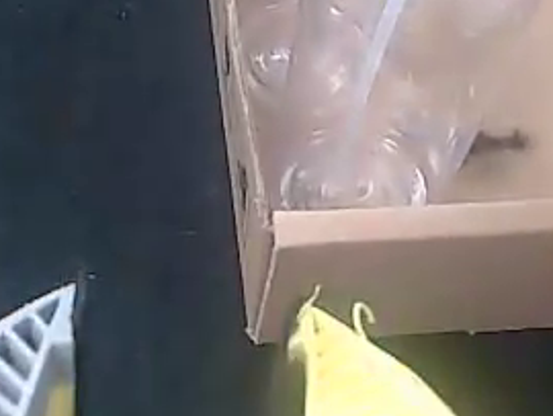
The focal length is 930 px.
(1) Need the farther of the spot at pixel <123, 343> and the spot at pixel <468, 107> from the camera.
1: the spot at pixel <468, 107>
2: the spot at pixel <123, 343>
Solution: 2
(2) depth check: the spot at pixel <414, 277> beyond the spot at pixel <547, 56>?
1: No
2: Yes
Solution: 1
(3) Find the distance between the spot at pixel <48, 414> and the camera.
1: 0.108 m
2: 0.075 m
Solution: 1
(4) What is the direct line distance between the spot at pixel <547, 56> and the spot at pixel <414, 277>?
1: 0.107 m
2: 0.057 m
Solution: 1
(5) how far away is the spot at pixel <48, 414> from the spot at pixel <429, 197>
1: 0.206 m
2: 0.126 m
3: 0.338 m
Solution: 2
